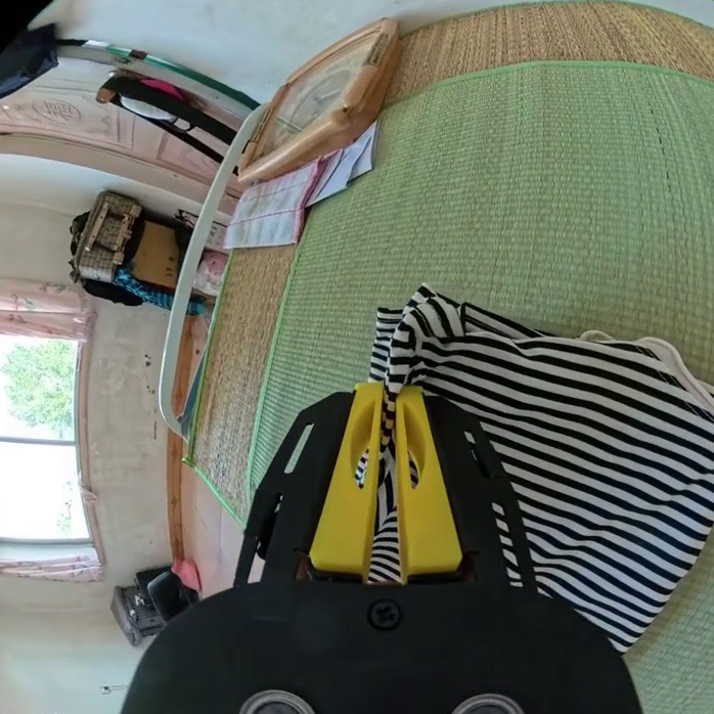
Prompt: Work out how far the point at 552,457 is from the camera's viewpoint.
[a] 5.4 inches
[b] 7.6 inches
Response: [b]

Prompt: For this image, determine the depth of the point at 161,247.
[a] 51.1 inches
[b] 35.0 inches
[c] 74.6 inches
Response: [c]

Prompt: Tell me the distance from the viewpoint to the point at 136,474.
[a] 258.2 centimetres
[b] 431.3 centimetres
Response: [a]

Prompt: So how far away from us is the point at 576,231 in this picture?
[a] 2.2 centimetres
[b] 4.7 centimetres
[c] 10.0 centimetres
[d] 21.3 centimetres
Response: [d]

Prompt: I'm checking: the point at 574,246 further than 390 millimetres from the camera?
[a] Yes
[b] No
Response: [b]

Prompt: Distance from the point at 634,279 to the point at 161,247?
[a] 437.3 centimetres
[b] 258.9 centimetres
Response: [b]

